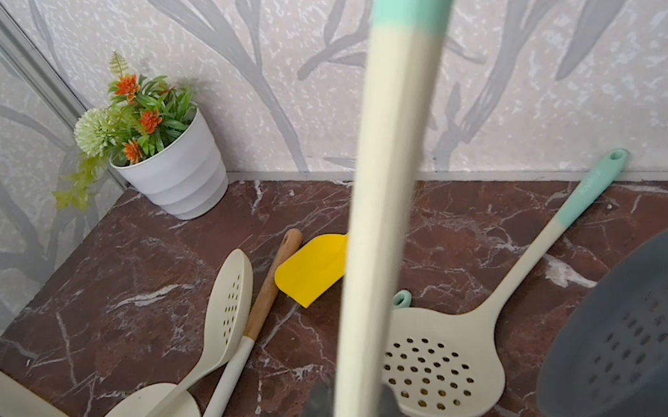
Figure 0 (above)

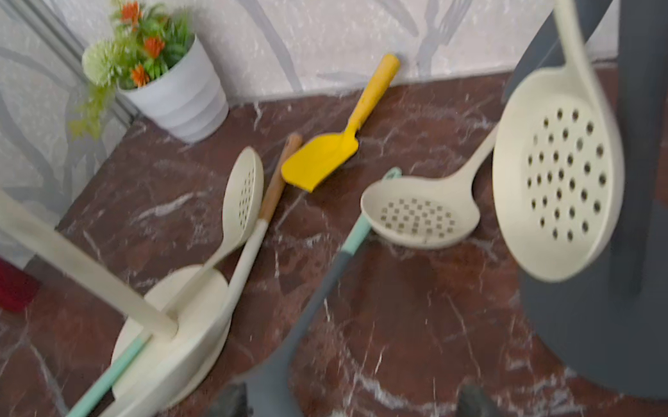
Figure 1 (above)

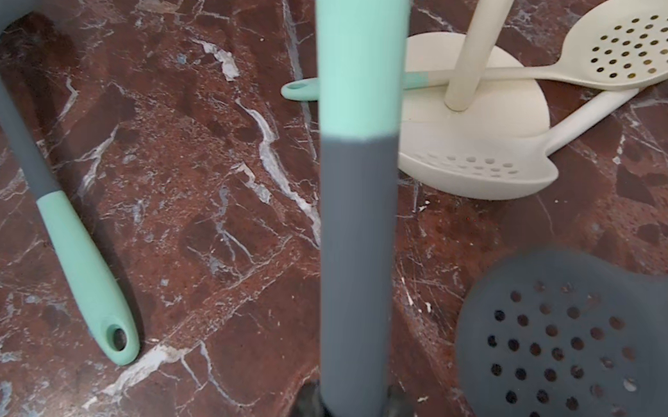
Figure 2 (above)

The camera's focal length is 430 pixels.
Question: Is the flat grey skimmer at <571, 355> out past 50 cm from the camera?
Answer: No

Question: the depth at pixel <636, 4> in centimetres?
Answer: Somewhere near 32.9 cm.

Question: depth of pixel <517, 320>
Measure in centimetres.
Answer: 22.9 cm or so.

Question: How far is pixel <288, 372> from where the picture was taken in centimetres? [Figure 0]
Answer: 40.8 cm, roughly.

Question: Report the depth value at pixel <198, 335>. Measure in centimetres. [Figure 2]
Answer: 25.2 cm, roughly.

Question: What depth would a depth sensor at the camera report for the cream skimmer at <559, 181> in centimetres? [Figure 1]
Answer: The camera is 16.8 cm from the cream skimmer at <559, 181>.

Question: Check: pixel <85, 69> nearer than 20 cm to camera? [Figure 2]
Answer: No

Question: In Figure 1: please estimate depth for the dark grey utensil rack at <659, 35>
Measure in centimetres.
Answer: It's 15.8 cm away.

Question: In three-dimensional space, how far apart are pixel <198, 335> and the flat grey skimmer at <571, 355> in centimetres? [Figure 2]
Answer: ~19.5 cm

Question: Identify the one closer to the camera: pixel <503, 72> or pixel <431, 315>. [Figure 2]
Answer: Should be pixel <431, 315>.

